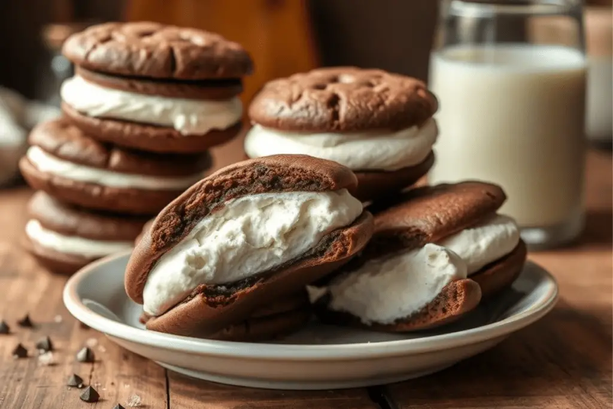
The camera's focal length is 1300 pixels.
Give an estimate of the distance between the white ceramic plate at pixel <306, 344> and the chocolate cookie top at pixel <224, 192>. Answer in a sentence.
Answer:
Going straight from the white ceramic plate at pixel <306, 344> to the chocolate cookie top at pixel <224, 192> covers 7.4 centimetres.
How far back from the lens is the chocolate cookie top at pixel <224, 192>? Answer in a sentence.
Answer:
The camera is separated from the chocolate cookie top at pixel <224, 192> by 48.6 centimetres.
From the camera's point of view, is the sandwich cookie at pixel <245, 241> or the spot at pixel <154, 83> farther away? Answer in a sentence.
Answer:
Of the spot at pixel <154, 83> and the sandwich cookie at pixel <245, 241>, the more remote from the camera is the spot at pixel <154, 83>.
